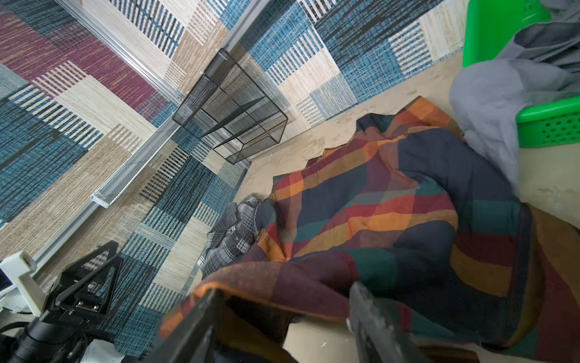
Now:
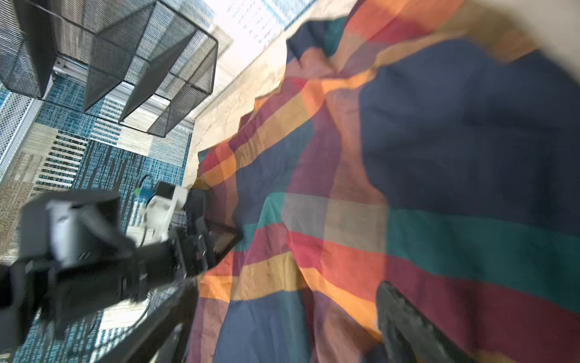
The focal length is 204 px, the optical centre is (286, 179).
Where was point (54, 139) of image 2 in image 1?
[174, 149]
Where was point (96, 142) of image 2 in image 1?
[192, 157]
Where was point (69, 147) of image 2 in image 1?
[179, 156]
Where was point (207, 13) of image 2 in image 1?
[285, 104]
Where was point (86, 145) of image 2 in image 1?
[187, 157]
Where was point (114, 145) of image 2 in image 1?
[201, 162]
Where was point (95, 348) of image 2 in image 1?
[145, 293]
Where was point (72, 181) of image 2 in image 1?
[173, 176]
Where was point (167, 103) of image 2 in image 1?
[240, 145]
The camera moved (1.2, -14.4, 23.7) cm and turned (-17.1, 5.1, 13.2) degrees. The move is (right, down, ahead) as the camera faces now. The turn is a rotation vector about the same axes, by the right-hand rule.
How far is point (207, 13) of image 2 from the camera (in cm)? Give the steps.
Match in image 1: (285, 104)
Lens distortion: small, but non-square pixels can throw off triangulation
Depth by eye ~ 42.3 cm
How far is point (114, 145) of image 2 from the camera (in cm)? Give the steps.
Match in image 1: (201, 162)
Lens distortion: small
Without the rotation = (201, 162) rotated by (17.1, -5.1, -13.2) degrees = (164, 121)
Disparity in x = 164 - 114 = 50 px
Pixels from centre = 164 - 286 = -122 px
Depth = (focal length * move right - pixels from centre * move ahead) / disparity = (204 * 1.2 - (-122) * 23.7) / 50 = (244.8 - (-2891.4)) / 50 = 3136.2 / 50 = 62.7 cm
